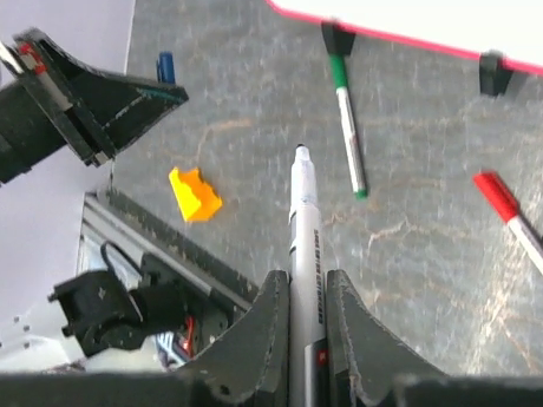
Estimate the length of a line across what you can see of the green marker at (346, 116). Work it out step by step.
Real span: about 13.2 cm
Edge pixels: (335, 55), (361, 199)
Span in the image = sqrt((361 - 335)^2 + (199 - 55)^2) = 146 px
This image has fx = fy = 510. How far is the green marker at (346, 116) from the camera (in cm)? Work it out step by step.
Depth = focal length * real span / span in the image = 510 * 13.2 / 146 = 46.1 cm
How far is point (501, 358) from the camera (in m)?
0.377
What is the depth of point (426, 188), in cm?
41.1
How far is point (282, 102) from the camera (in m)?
0.518
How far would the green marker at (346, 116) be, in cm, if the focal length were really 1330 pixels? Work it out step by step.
Depth = focal length * real span / span in the image = 1330 * 13.2 / 146 = 120.2 cm
